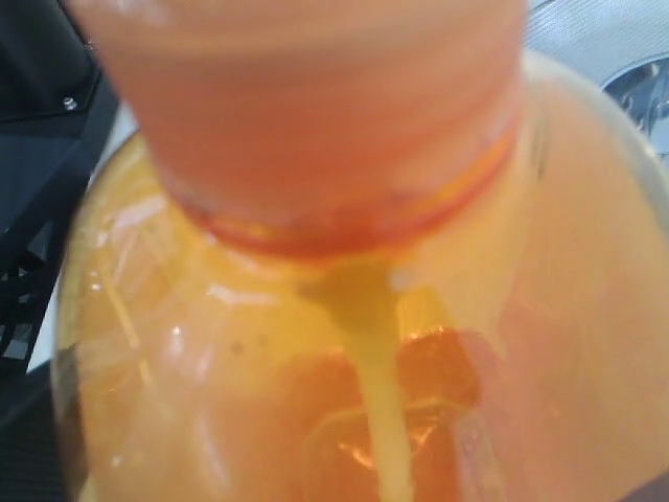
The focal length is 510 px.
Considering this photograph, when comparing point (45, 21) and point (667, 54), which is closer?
point (667, 54)

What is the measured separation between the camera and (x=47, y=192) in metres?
0.33

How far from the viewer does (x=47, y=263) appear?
315mm

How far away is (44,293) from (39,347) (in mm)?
36

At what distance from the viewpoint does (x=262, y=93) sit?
306 mm

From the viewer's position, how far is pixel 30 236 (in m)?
0.32

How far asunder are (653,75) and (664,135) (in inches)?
1.18

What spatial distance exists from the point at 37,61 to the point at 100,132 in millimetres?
58

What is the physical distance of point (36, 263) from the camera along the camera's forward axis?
31.6cm

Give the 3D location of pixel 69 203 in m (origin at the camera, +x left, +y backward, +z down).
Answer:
(0.174, -0.343, -0.018)

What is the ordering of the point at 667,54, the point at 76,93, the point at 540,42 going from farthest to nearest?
the point at 76,93, the point at 540,42, the point at 667,54

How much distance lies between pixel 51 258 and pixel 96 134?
0.10 meters

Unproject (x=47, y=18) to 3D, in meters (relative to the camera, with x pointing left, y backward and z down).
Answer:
(0.186, -0.338, -0.138)

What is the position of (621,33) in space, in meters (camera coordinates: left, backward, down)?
(-0.161, -0.291, -0.110)

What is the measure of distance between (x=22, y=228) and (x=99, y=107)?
10.6 centimetres

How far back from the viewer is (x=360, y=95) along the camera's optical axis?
1.017ft

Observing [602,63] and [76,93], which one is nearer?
[602,63]

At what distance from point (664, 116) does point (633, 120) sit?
0.01 meters

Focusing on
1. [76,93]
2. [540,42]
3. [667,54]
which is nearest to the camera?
[667,54]

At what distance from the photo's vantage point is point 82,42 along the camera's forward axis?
14.49 inches

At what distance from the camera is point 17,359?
0.28 m

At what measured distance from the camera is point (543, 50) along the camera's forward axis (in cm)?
30.1
